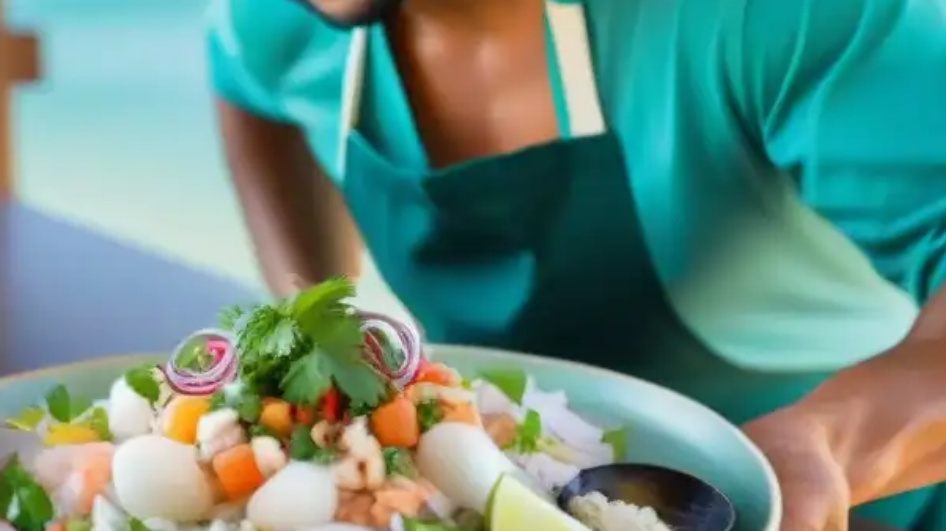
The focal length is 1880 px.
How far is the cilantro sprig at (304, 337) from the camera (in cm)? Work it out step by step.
Edge pixels: (238, 377), (364, 340)
Actual size ~ 6.3 cm
Size in pixels = sqrt((364 - 238)**2 + (377 - 340)**2) = 131 px
Distance from the camera = focal length * actual size / size in pixels = 1880 * 6.3 / 131 = 90.4 cm
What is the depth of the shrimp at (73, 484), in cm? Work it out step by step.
Edge pixels: (31, 470), (111, 470)
Actual size ~ 3.9 cm
Size in pixels = 111 - 31 = 80 px
Distance from the camera = focal length * actual size / size in pixels = 1880 * 3.9 / 80 = 91.7 cm
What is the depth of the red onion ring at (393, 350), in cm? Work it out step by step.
Edge pixels: (396, 317), (396, 388)
Actual size ~ 3.5 cm
Size in pixels = 388 - 317 = 71 px
Distance from the camera = focal length * actual size / size in pixels = 1880 * 3.5 / 71 = 92.7 cm
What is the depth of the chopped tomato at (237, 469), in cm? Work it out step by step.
Edge pixels: (227, 449), (248, 497)
Actual size ~ 2.4 cm
Size in pixels = sqrt((248 - 227)**2 + (497 - 449)**2) = 52 px
Distance from the camera = focal length * actual size / size in pixels = 1880 * 2.4 / 52 = 86.8 cm
